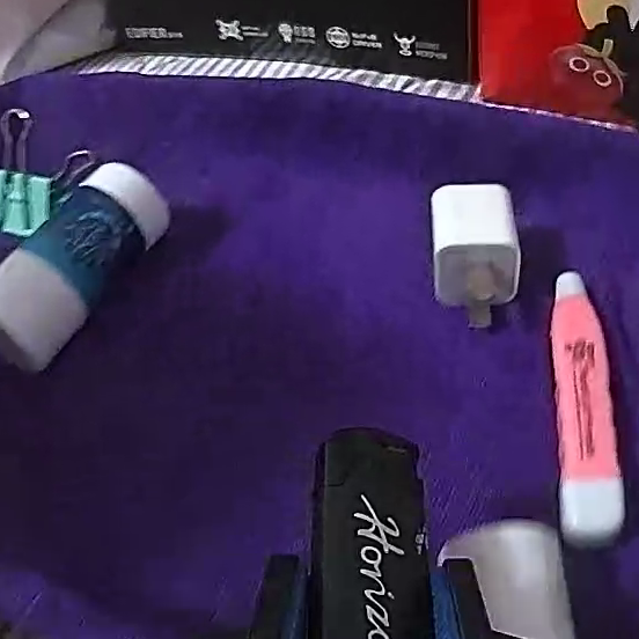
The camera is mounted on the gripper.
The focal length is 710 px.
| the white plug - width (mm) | 27 |
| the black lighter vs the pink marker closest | black lighter |
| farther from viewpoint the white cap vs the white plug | white plug |
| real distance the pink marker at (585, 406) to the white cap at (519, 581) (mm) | 60 |
